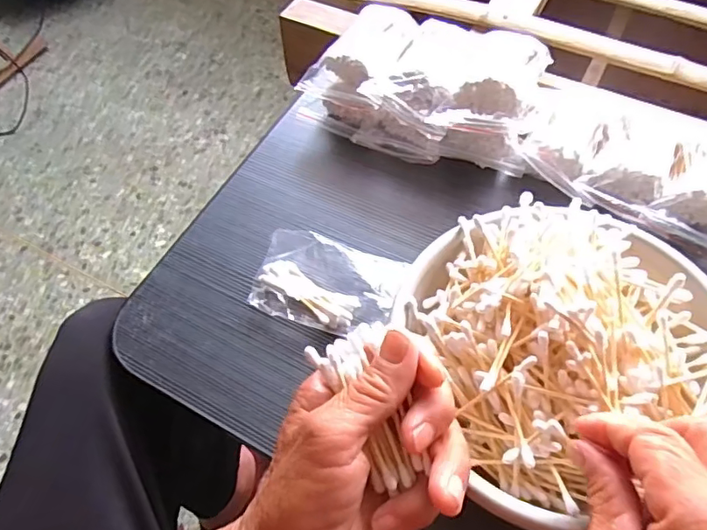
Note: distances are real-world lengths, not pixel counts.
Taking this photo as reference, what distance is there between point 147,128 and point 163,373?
0.977 m

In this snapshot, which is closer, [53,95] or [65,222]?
[65,222]

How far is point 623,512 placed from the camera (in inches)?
9.05

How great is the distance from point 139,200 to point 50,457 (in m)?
0.814

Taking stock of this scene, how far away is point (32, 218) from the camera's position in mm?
1084

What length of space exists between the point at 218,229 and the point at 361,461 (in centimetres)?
26.2

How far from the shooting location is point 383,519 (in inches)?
9.27

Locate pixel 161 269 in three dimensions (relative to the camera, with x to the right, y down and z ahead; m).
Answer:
(-0.151, 0.004, 0.419)

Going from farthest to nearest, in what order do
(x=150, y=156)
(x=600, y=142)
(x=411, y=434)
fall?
(x=150, y=156) → (x=600, y=142) → (x=411, y=434)

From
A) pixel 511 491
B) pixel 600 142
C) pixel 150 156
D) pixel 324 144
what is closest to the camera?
pixel 511 491

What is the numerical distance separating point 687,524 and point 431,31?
402mm

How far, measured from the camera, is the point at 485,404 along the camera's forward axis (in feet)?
1.002

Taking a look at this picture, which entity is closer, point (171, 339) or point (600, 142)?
point (171, 339)

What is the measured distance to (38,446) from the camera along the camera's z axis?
369mm

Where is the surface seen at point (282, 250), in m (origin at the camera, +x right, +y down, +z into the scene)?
(-0.056, -0.011, 0.414)

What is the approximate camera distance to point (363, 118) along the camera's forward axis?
0.484 metres

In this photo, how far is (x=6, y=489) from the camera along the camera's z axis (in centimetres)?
36.0

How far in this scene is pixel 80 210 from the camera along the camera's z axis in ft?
3.578

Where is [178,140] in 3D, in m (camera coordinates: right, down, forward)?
(-0.389, -0.274, 1.186)

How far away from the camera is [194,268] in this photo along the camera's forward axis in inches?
16.52

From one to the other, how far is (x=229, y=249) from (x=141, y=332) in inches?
3.62

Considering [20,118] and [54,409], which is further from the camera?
[20,118]

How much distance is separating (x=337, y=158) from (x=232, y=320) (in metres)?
0.177
